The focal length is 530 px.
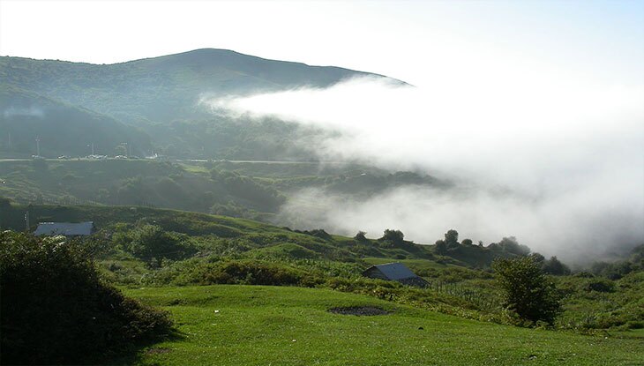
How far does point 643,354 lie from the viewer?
22234 mm

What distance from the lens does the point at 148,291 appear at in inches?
1391

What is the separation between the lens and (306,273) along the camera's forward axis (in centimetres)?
4444

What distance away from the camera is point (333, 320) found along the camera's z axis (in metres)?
27.6

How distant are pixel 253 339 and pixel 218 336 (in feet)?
5.08

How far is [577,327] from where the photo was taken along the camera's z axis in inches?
1401

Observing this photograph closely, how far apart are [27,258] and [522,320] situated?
28580mm

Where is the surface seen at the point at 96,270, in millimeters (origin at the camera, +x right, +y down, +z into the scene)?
(-9808, 3800, 23156)

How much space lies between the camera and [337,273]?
50.3 meters

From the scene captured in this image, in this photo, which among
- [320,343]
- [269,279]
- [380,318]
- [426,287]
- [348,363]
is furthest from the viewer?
[426,287]

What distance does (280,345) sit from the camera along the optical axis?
71.3ft

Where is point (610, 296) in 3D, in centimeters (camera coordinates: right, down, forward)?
(3823, 1510, 7062)

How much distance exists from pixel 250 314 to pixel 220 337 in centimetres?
491

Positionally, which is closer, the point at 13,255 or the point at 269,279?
the point at 13,255

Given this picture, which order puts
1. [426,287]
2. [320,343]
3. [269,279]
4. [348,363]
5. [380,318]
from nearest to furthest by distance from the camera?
[348,363]
[320,343]
[380,318]
[269,279]
[426,287]

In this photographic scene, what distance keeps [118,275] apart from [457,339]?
31.0m

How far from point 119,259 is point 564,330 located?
149ft

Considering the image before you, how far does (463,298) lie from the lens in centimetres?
4716

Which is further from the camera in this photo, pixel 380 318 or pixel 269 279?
pixel 269 279

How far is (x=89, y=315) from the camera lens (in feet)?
66.7

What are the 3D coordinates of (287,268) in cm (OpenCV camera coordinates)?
(-294, 722, 4491)

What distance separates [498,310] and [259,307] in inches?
710

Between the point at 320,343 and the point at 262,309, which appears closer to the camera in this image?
the point at 320,343
